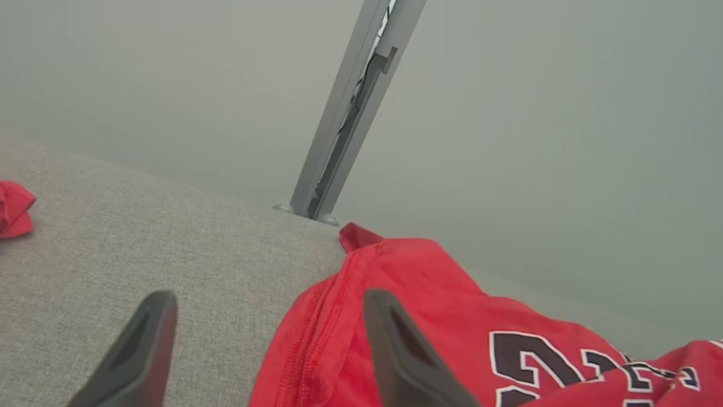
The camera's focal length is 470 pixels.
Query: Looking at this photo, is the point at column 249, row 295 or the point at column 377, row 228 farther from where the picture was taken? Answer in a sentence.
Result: It's the point at column 377, row 228.
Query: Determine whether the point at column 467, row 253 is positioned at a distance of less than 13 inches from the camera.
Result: nope
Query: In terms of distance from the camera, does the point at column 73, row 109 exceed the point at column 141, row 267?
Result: yep
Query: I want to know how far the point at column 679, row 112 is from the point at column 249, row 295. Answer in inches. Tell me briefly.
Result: Approximately 28.7 inches.
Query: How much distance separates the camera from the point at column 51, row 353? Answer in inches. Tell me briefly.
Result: Looks like 7.2 inches.
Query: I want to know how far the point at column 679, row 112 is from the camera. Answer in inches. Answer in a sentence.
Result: Its depth is about 30.0 inches.
